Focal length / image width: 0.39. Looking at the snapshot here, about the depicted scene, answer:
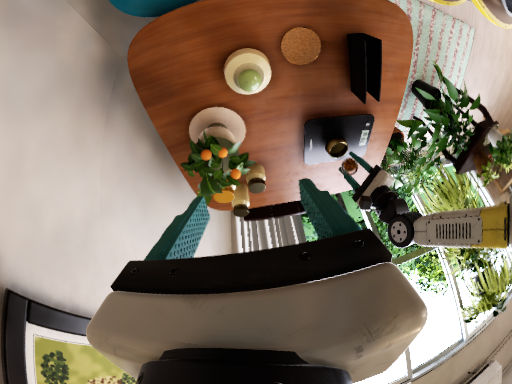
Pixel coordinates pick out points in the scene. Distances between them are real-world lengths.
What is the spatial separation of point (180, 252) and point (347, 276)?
100mm

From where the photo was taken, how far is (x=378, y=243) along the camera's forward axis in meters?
0.062

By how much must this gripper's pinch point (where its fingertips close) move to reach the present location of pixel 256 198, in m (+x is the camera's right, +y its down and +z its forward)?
(0.005, 0.018, 0.574)

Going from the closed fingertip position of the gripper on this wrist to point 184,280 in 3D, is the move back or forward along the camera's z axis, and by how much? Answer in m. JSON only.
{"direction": "back", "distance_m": 0.122}

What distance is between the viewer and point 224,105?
44.5 cm

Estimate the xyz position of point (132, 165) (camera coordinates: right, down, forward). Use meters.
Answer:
(-0.335, -0.072, 0.466)

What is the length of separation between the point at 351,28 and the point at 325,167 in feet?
1.482

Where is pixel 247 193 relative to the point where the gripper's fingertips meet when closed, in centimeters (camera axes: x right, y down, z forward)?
(-2.5, -0.2, 47.9)

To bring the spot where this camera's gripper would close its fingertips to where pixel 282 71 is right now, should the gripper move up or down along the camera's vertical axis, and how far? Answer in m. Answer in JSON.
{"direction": "up", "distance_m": 0.276}

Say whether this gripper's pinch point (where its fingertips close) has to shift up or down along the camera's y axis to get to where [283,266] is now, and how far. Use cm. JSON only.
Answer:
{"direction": "down", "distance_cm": 1.8}

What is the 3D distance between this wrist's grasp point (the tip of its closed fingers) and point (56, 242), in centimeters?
33.3

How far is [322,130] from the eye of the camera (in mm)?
507

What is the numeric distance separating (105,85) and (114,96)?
0.044 m

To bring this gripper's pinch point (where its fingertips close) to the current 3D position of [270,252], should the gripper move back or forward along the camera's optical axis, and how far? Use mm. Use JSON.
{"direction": "back", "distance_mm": 114}

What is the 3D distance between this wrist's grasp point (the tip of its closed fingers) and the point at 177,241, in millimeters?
87

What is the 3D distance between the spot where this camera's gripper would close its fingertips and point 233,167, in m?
0.236

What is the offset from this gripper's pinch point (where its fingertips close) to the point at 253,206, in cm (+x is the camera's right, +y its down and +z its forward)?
(-0.7, 5.1, 61.5)

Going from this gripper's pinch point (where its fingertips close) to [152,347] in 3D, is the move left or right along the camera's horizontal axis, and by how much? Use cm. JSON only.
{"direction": "left", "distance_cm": 2.5}

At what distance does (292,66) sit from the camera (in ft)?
1.238

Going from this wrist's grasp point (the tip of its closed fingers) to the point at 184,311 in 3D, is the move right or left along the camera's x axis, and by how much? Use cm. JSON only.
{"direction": "left", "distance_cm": 1.8}
